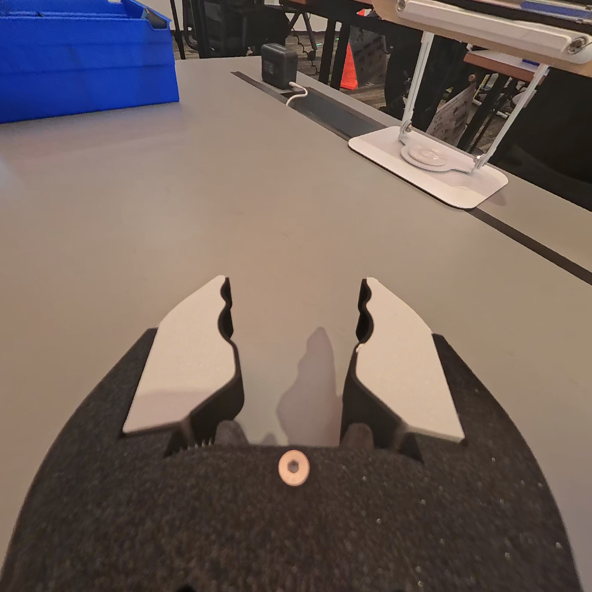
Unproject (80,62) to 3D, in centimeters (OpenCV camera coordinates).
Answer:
(-30.1, -32.7, 34.7)

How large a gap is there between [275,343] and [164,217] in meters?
0.19

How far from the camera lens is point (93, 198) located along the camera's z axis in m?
0.27

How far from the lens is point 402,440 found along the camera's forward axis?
6.2 cm

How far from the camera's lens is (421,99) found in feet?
5.25

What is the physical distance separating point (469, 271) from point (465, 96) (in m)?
1.53

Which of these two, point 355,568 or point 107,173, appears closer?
point 355,568

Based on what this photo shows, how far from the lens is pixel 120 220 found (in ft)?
0.84

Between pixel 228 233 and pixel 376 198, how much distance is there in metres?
0.20

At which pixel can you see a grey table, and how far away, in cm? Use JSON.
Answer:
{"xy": [224, 192], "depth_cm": 30.3}

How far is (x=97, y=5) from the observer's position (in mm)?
442

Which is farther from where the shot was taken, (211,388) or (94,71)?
(94,71)

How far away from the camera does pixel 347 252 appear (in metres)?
0.26

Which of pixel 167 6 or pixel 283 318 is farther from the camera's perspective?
pixel 167 6

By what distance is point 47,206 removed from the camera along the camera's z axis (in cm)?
25.8

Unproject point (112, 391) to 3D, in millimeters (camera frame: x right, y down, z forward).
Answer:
(-50, 26, 67)

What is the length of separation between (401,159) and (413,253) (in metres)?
0.22

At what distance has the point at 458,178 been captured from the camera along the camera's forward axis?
0.38 m
